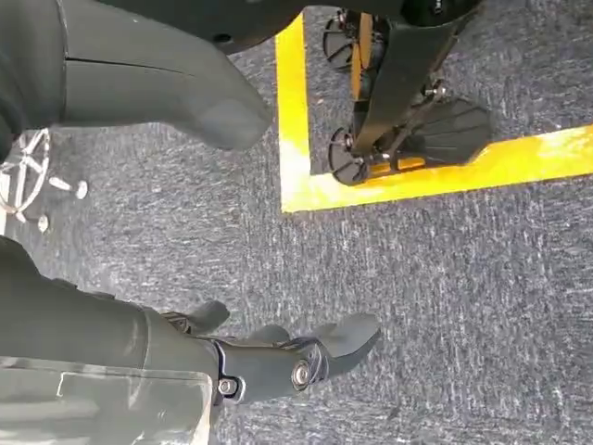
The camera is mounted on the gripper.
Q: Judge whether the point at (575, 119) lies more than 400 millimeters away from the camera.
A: Yes
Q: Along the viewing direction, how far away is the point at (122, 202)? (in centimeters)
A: 102.2 centimeters
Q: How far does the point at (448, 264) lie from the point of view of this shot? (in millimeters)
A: 620 millimeters
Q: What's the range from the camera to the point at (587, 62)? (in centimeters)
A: 55.8 centimeters
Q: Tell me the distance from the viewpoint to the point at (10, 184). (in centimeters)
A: 124.4 centimeters
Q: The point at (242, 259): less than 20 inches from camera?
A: No
